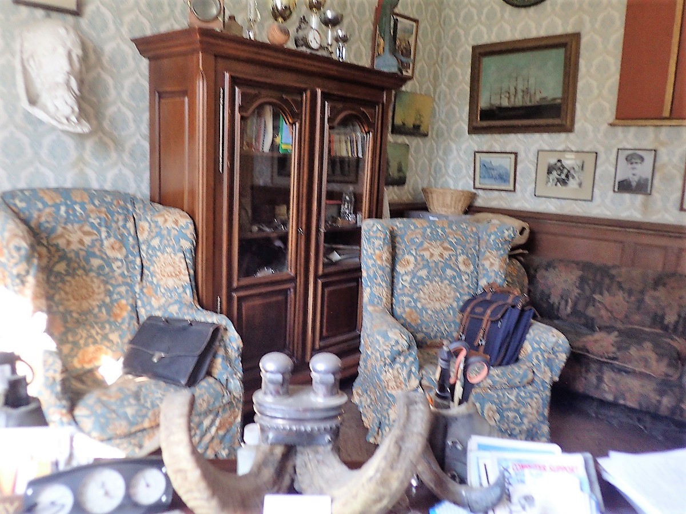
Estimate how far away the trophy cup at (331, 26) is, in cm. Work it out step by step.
Edge pixels: (339, 12), (327, 51)
Physical span: about 21.7 cm
Span in pixels = sqrt((339 - 327)^2 + (51 - 12)^2) = 41 px
Focal length: about 590 px
Depth = focal length * physical span / span in pixels = 590 * 21.7 / 41 = 312.3 cm
